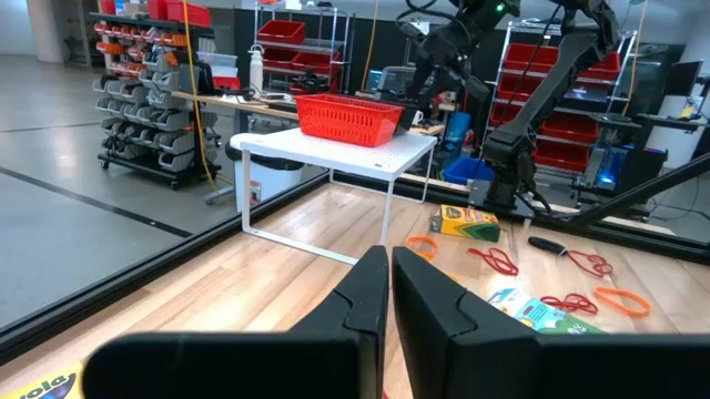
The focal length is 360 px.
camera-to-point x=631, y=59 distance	3.48m.
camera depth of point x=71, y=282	1.60m.
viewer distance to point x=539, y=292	0.47m.
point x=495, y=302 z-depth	0.39m.
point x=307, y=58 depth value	4.28m.
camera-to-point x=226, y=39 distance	4.92m.
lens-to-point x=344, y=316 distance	0.06m.
